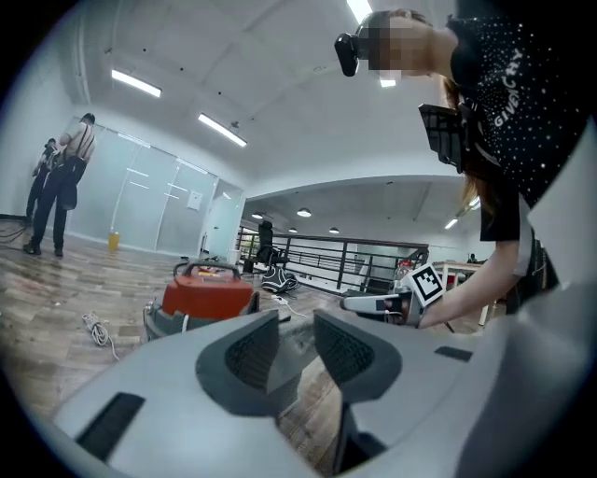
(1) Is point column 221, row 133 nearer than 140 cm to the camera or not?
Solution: no
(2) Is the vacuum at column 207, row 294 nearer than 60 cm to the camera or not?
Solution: yes
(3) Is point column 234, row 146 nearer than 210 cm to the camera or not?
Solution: no
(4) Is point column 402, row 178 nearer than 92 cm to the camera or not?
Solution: no
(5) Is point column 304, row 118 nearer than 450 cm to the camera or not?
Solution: yes
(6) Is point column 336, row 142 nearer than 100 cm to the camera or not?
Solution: no
